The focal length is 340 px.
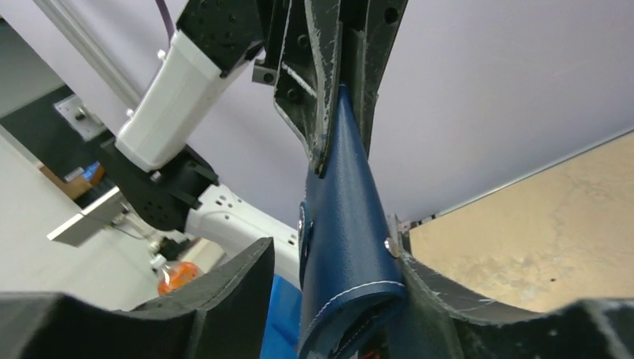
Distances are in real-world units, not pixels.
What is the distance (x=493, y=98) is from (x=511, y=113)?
0.046 meters

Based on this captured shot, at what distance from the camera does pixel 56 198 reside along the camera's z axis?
102.19 inches

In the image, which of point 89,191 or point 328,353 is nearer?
point 328,353

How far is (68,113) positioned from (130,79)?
0.458 metres

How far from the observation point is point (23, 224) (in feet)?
7.561

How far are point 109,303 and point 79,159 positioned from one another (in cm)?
193.1

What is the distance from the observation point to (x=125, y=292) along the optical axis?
264.3 cm

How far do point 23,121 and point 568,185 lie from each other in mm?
1298

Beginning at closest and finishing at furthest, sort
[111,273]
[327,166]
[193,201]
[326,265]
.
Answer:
[326,265], [327,166], [193,201], [111,273]

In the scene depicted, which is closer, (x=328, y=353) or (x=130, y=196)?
(x=328, y=353)

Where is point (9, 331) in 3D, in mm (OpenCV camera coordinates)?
(-28, 14, 32)

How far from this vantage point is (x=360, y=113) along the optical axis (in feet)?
0.494

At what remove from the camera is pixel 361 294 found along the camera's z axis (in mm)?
91

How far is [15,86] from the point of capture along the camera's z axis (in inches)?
82.80

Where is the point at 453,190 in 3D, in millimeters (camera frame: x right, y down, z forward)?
(283, 23, 696)

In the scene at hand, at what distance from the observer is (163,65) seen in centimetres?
32.0

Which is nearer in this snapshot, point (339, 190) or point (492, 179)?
point (339, 190)

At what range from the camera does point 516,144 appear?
24.91 inches

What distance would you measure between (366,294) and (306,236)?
0.047 metres

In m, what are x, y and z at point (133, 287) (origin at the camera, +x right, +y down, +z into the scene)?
(-1.453, 0.862, 2.716)

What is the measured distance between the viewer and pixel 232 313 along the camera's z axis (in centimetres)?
8.3

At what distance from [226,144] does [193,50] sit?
42.4 cm

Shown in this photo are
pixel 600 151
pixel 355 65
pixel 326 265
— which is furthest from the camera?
pixel 600 151
